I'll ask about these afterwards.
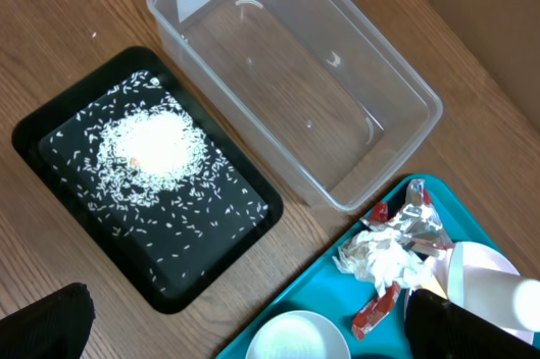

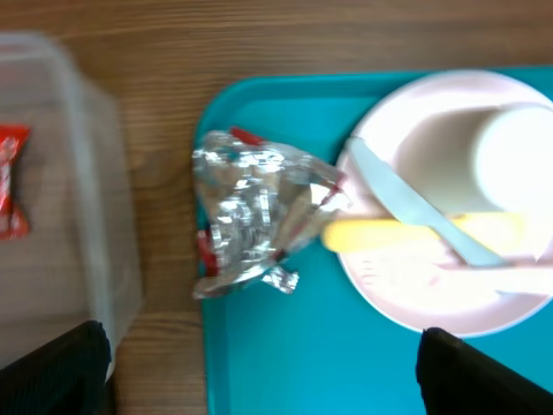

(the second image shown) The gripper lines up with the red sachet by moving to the left.
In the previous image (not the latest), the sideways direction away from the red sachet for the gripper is left.
